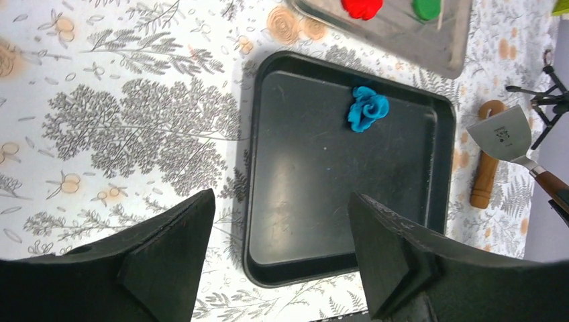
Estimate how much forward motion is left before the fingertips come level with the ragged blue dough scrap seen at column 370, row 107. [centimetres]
about 19.8 centimetres

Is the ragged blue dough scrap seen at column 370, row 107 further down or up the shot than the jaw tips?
up

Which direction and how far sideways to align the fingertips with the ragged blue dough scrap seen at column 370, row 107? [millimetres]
right 106 millimetres

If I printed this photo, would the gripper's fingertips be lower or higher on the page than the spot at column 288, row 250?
higher

